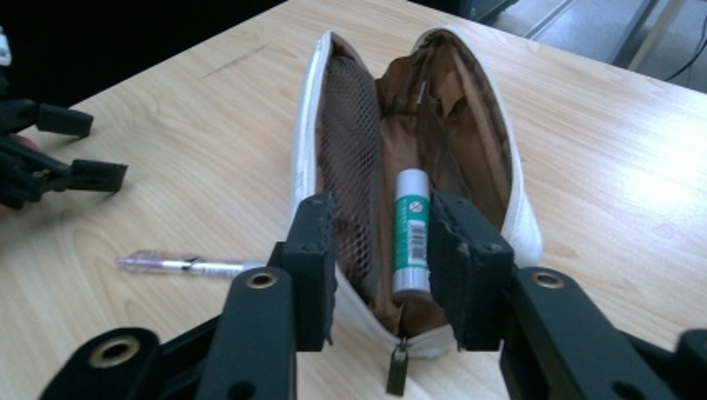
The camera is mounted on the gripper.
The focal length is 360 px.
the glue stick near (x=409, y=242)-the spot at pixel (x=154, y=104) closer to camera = the glue stick near (x=409, y=242)
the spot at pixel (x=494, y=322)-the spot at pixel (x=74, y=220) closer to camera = the spot at pixel (x=494, y=322)
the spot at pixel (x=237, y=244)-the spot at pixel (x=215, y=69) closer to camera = the spot at pixel (x=237, y=244)
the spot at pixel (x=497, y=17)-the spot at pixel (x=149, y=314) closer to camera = the spot at pixel (x=149, y=314)
